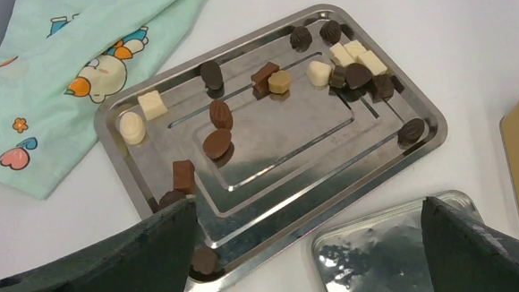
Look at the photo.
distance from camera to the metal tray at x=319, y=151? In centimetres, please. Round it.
44 cm

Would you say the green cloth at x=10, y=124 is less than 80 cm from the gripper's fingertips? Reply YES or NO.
YES

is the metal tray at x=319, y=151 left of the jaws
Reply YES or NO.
NO

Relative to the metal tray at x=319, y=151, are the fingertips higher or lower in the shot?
lower

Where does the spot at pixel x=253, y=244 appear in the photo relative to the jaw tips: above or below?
below

